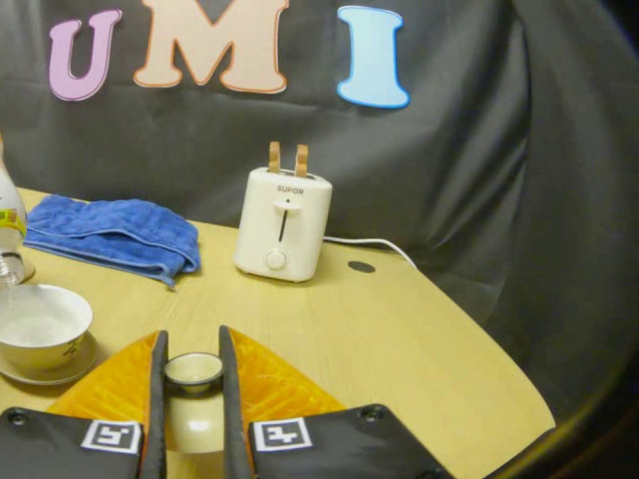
- From where this photo was taken, how far away is the point at (324, 350)?
A. 0.336 m
B. 0.190 m
- A. 0.336 m
- The point at (285, 297) to the point at (401, 336), how far?
A. 0.040 m
B. 0.366 m
C. 0.175 m
D. 0.083 m
- C. 0.175 m
- Looking at this photo, what's the depth of the point at (285, 297)?
A. 1.634 m
B. 3.143 m
C. 0.442 m
D. 0.850 m
- C. 0.442 m
- From where this photo was taken, how far away is the point at (183, 110)?
A. 0.108 m
B. 0.196 m
C. 0.354 m
D. 0.639 m
- D. 0.639 m
- The point at (324, 350) to the point at (220, 257), how far?
A. 0.418 m
B. 0.286 m
- B. 0.286 m
